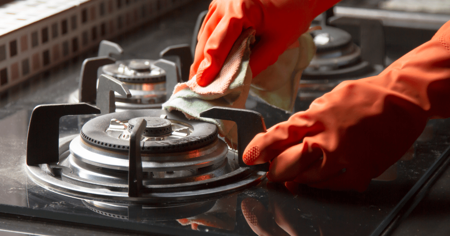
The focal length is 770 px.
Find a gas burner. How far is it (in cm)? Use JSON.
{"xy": [149, 153], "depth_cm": 68.1}
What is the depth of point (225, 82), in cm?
74.1
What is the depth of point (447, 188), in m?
0.715
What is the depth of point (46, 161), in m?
0.713
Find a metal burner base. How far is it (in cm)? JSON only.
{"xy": [155, 193], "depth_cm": 65.6}
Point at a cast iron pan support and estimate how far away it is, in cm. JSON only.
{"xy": [135, 159], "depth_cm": 64.3}
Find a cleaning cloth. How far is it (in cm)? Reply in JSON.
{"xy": [240, 83], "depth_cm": 73.7}
